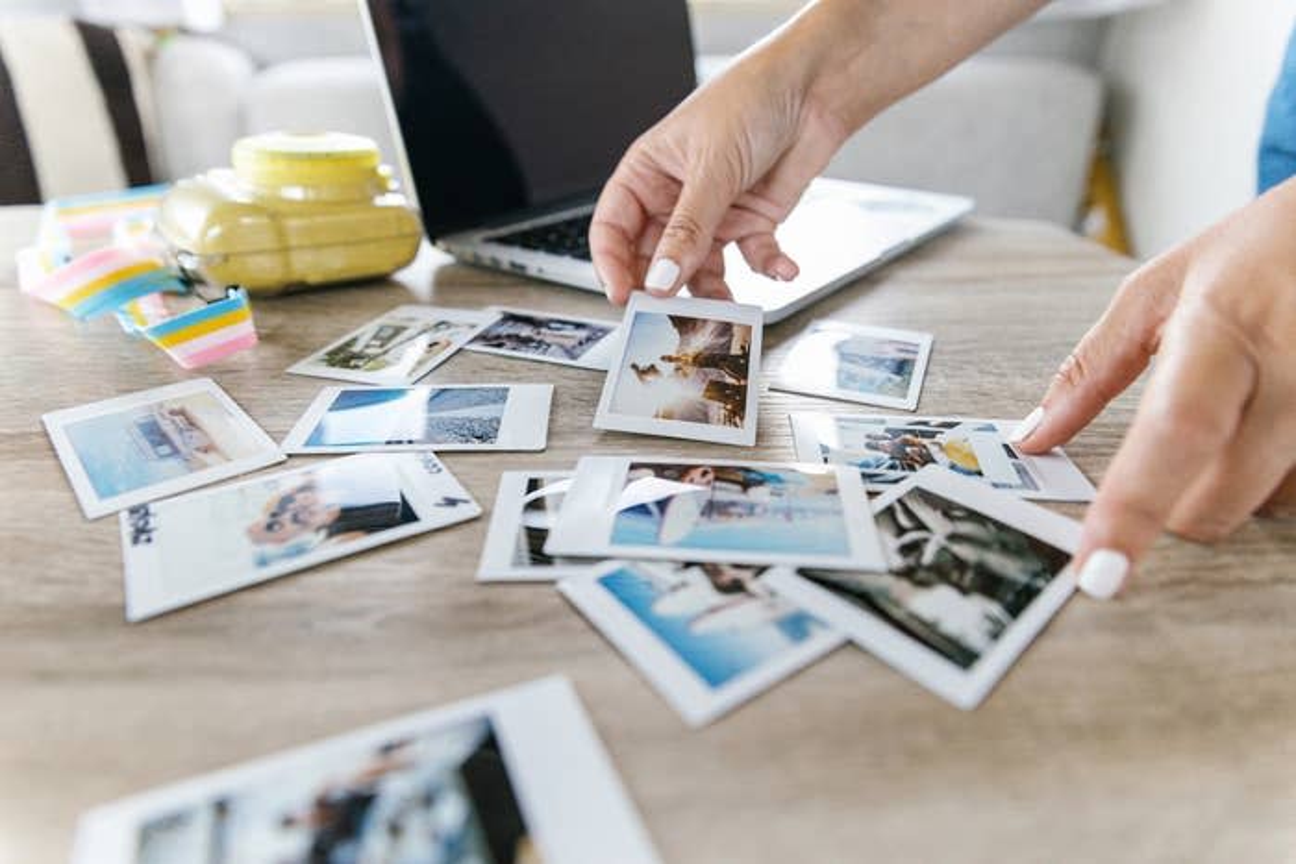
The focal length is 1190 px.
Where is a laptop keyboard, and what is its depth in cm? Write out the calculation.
Position in the image: (552, 237)
Edges: (489, 239), (587, 237)
Size in the image = √((587 − 489)² + (239 − 237)²) = 98 px
Real size ≈ 4.5 cm
Depth = focal length × real size ÷ size in the image = 1190 × 4.5 ÷ 98 = 54.6 cm
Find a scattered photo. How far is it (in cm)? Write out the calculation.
Position in the image: (280, 524)
Edges: (128, 565), (458, 483)
Size in the image = √((458 − 128)² + (565 − 483)²) = 340 px
Real size ≈ 9.3 cm
Depth = focal length × real size ÷ size in the image = 1190 × 9.3 ÷ 340 = 32.5 cm
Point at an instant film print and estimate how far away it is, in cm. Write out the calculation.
Position in the image: (715, 513)
Edges: (563, 506), (871, 520)
Size in the image = √((871 − 563)² + (520 − 506)²) = 308 px
Real size ≈ 8.5 cm
Depth = focal length × real size ÷ size in the image = 1190 × 8.5 ÷ 308 = 32.8 cm
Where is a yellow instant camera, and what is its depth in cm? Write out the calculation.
Position in the image: (291, 215)
Edges: (158, 224), (410, 208)
Size in the image = √((410 − 158)² + (224 − 208)²) = 253 px
Real size ≈ 10.0 cm
Depth = focal length × real size ÷ size in the image = 1190 × 10.0 ÷ 253 = 47.0 cm
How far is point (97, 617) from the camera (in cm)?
29.6
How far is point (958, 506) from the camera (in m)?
0.337
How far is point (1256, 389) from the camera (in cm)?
30.8
